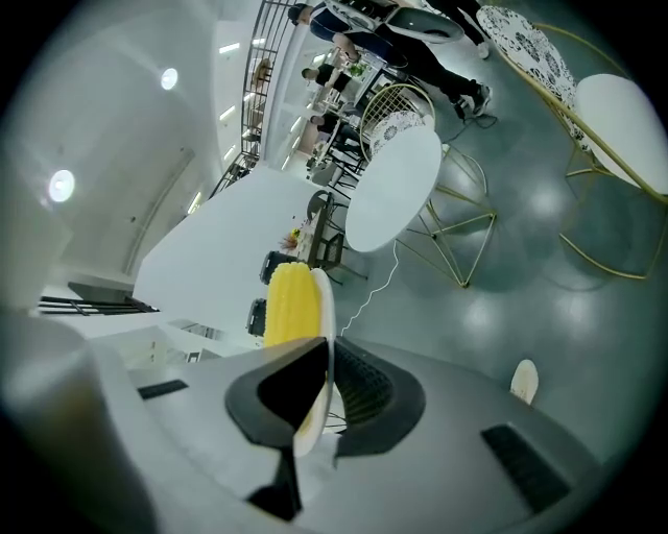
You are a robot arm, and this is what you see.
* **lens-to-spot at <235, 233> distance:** 2.78 m
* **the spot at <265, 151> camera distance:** 4.59 m
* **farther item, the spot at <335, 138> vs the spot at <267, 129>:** the spot at <267, 129>
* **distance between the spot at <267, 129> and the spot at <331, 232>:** 4.40 m
